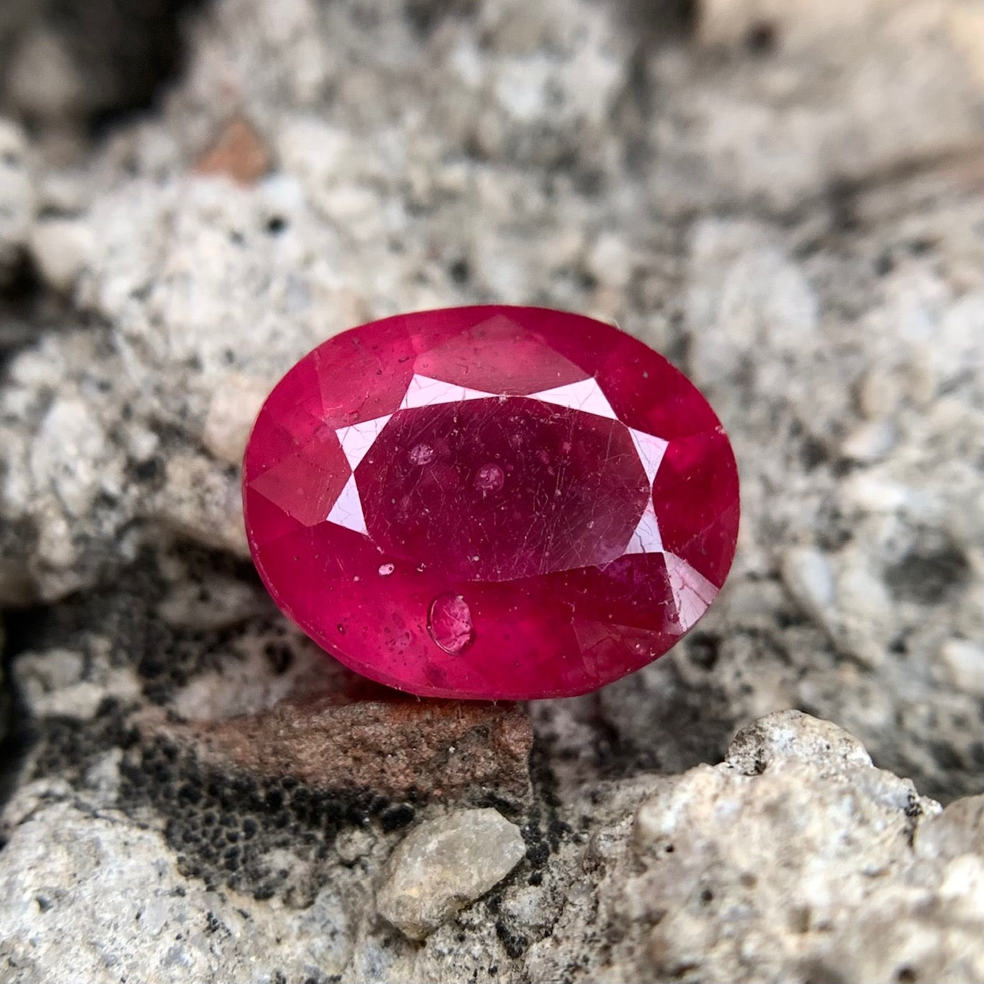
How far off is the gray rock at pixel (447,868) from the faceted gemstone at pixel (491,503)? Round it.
1 cm
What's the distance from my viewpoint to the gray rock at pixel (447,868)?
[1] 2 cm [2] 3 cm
[2]
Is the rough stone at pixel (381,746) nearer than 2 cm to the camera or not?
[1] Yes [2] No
[2]
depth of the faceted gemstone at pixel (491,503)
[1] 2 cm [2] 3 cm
[2]
